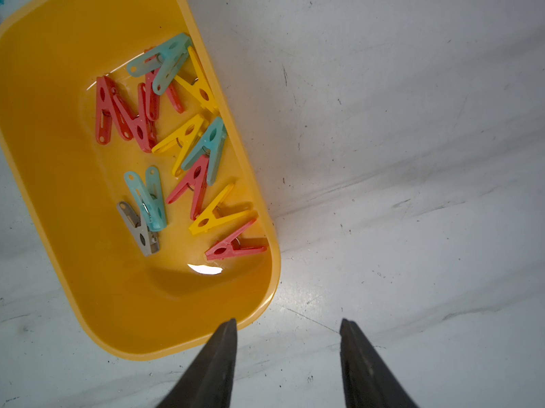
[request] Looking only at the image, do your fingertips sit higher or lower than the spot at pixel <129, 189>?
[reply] lower
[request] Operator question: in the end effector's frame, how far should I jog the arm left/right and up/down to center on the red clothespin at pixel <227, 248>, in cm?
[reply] left 5.9 centimetres and down 4.0 centimetres
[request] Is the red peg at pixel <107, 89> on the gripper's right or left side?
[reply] left
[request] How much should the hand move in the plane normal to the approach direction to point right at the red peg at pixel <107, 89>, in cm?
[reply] left 16.7 centimetres and up 8.2 centimetres
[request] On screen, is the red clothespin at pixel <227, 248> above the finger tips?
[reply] yes
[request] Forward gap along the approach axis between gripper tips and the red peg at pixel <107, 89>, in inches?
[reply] about 6.4 inches
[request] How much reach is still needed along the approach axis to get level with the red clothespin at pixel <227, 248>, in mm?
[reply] about 107 millimetres
